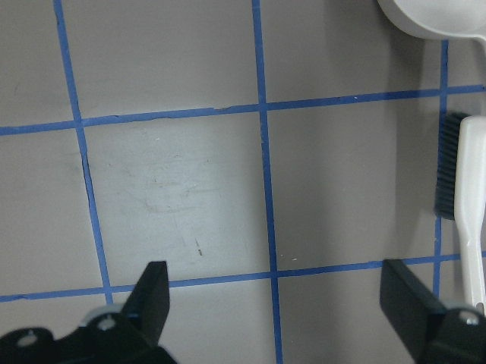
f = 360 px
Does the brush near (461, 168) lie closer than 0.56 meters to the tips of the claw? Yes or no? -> Yes.
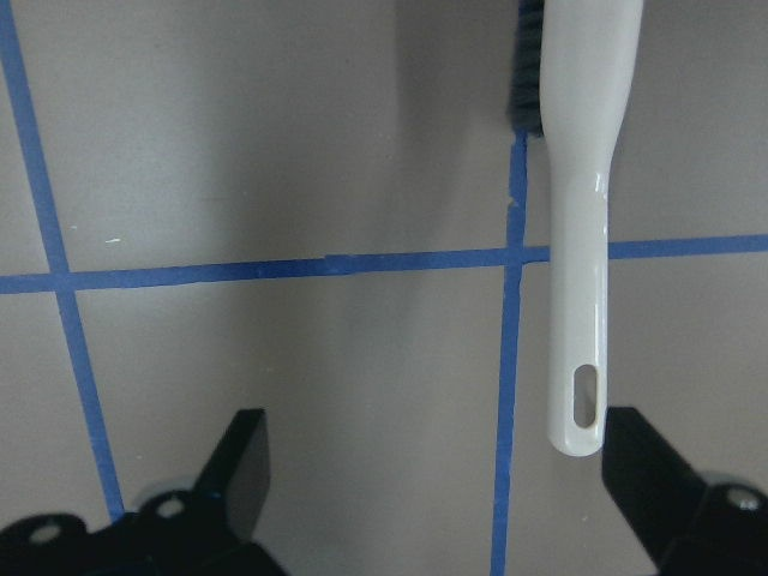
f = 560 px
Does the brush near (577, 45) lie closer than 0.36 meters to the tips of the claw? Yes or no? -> Yes.
